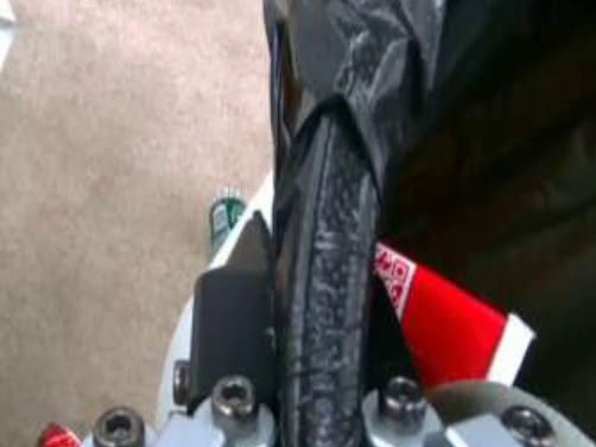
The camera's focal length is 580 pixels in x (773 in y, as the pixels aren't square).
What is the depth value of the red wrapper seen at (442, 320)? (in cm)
16.7
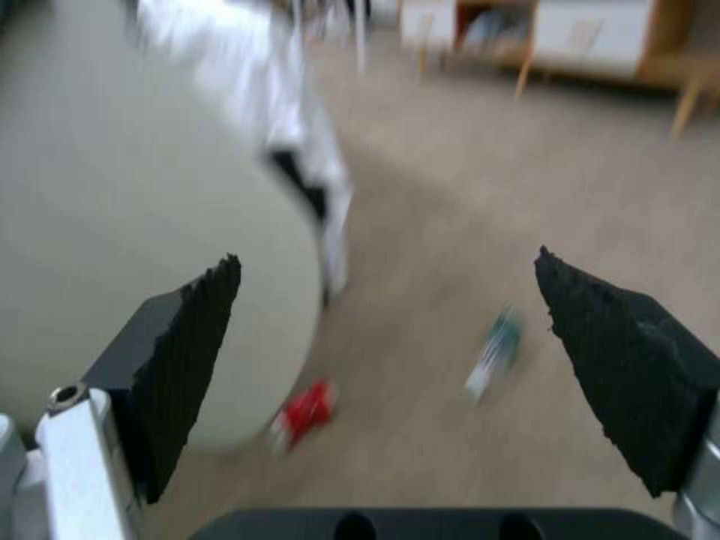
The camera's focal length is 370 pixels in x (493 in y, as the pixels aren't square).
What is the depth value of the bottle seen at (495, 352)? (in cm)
68.8
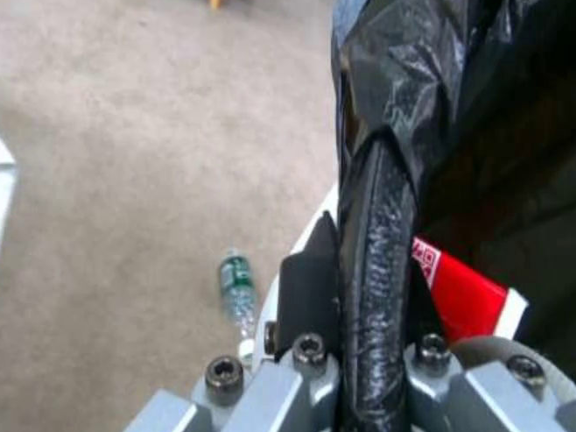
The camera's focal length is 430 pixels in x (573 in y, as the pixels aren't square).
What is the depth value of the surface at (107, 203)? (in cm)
85.6
